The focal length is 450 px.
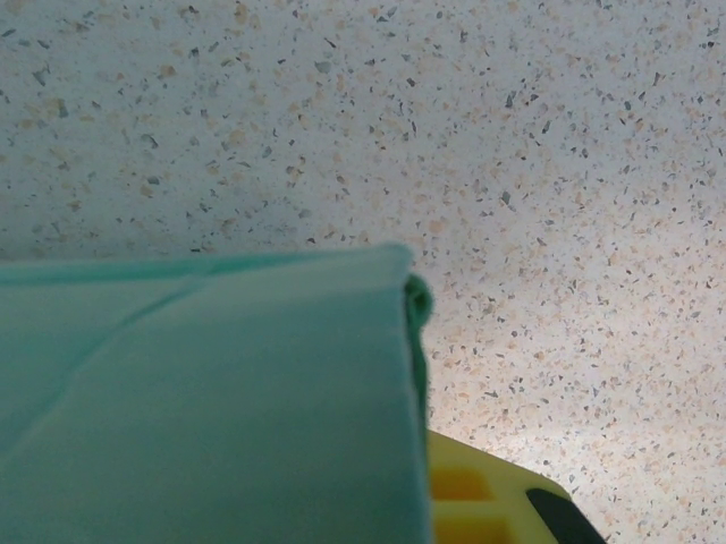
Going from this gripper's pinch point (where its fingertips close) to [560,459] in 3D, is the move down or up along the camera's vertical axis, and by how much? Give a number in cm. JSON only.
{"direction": "down", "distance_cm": 3.5}

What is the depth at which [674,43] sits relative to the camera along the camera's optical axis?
160mm

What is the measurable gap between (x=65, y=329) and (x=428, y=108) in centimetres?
12.6

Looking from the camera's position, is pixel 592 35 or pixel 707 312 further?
pixel 707 312

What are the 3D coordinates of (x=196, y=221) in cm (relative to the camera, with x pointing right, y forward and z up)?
(-4.8, 12.5, 1.6)

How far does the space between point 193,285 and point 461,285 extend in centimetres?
8.5

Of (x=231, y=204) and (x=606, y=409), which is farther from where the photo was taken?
(x=606, y=409)

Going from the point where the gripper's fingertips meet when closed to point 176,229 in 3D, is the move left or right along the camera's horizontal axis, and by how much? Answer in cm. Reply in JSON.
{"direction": "left", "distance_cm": 5.4}

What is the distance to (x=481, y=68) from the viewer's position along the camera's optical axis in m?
0.142

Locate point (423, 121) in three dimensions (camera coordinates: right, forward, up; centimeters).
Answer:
(1.9, 13.9, 4.9)

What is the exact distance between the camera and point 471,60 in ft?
0.462

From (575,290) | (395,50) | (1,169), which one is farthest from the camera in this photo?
(575,290)

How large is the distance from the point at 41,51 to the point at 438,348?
139mm

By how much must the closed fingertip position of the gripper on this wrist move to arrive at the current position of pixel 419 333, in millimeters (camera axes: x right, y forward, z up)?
(17, 53, 16)

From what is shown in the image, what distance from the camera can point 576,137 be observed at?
154mm

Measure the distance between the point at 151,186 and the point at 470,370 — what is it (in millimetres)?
115

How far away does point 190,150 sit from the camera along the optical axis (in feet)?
0.403

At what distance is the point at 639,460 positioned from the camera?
177mm

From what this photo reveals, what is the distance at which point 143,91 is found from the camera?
11.8 centimetres

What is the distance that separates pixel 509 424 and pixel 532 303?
4.5cm

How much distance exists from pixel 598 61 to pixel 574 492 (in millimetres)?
160

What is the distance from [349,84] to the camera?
0.433 feet

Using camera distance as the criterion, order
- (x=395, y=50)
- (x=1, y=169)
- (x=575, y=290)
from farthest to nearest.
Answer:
1. (x=575, y=290)
2. (x=395, y=50)
3. (x=1, y=169)

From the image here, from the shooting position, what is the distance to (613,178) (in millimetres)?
159

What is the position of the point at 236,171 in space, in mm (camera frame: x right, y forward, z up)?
(-37, 127, 30)

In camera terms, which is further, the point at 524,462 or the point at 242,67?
the point at 524,462

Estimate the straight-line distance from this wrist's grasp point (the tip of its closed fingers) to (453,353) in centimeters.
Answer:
6.5
